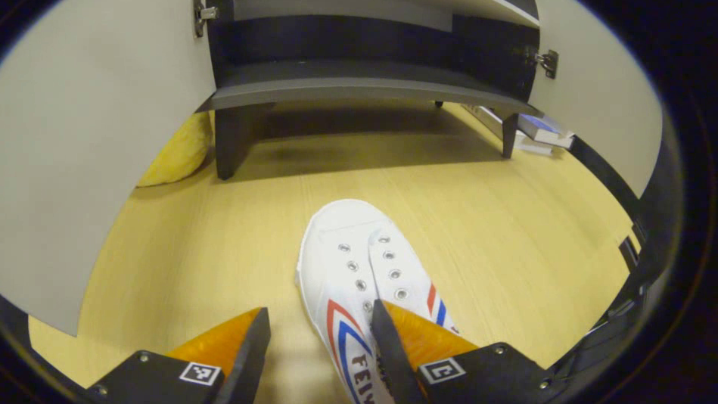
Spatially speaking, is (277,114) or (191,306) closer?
(191,306)

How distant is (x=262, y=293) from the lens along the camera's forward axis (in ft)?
0.560

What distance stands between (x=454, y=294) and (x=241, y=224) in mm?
214

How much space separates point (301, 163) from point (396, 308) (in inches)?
9.08

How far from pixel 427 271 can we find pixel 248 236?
0.553ft

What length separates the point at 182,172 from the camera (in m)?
0.242

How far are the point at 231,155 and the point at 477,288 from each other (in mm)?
309

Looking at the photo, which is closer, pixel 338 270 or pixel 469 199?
pixel 338 270

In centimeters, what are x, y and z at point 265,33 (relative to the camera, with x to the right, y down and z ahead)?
(-15.5, -35.4, 31.7)

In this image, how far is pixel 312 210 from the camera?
242mm

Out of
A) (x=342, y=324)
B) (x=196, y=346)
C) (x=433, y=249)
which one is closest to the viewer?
(x=196, y=346)

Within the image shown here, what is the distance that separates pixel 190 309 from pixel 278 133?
302mm

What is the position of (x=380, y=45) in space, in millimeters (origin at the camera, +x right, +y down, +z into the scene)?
(57, -346, 381)

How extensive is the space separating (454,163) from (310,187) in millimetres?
211

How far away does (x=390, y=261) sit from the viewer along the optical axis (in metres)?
0.176

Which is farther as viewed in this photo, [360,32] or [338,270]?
[360,32]

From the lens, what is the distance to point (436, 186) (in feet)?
0.948

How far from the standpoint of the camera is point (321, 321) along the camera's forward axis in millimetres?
141

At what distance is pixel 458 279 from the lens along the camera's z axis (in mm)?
197

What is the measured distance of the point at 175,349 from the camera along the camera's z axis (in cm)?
6.8

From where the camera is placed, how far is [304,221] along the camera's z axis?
0.758 ft

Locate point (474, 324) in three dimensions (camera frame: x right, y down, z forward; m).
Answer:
(0.103, 0.115, 0.163)

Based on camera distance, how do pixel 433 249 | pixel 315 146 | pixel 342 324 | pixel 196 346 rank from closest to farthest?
pixel 196 346 → pixel 342 324 → pixel 433 249 → pixel 315 146
